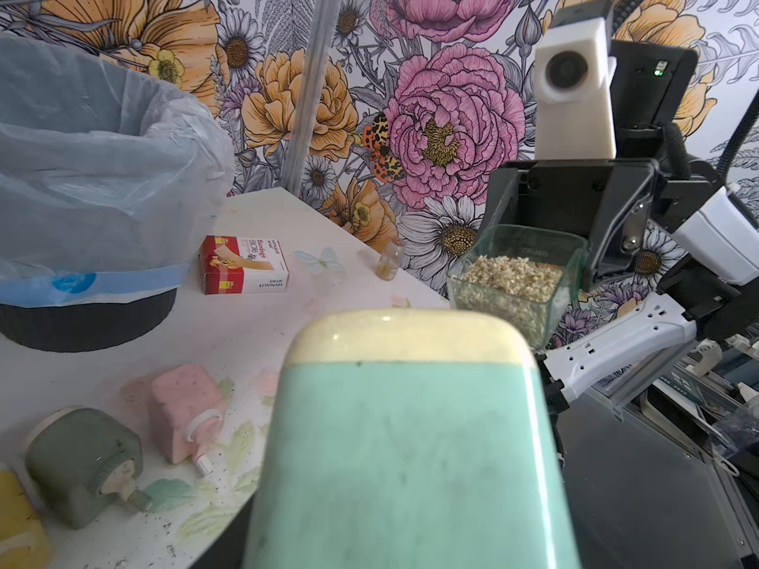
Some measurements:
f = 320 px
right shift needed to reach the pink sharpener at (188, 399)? Nope.
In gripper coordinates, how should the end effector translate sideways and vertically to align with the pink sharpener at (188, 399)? 23.2 centimeters to the left, then 17.2 centimeters down.
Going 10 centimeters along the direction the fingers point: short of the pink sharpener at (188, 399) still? Yep.
